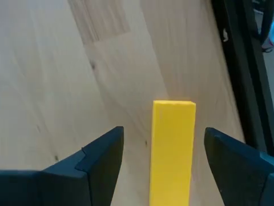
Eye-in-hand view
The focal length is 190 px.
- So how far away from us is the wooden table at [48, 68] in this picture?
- 5.6 inches
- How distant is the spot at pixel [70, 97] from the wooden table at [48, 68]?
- 1.0 inches
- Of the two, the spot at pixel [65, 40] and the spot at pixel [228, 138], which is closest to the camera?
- the spot at pixel [228, 138]
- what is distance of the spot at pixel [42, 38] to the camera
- 5.5 inches
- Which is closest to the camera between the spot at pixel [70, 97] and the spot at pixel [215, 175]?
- the spot at pixel [215, 175]
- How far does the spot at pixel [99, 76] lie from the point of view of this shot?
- 5.6 inches
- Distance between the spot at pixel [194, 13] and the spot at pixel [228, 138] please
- 3.9 inches
